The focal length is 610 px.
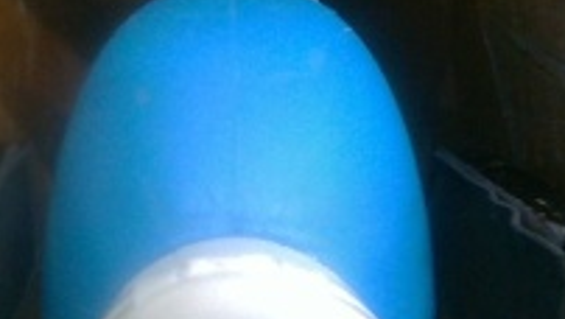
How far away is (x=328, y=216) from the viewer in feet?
0.226

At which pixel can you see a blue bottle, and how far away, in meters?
[239,141], 0.068 meters

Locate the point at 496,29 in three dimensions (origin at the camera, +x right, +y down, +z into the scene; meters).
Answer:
(0.034, -0.021, 0.107)

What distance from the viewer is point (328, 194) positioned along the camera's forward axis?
0.230 ft

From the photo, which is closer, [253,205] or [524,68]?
[253,205]

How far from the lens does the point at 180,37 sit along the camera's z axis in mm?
76

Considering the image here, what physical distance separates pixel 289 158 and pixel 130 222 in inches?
0.75

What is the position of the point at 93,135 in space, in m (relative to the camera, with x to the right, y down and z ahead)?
(-0.023, -0.003, 0.072)

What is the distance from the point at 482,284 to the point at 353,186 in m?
0.026

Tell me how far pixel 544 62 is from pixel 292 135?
0.045 metres

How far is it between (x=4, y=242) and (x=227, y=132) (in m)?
0.036

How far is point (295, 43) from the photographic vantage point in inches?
3.09

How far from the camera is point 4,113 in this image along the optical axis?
0.390 feet

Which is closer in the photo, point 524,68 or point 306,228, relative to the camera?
point 306,228

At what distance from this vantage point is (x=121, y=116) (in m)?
0.071

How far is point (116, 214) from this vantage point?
2.63 inches

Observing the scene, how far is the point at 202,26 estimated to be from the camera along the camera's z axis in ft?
0.254

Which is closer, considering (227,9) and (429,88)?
(227,9)
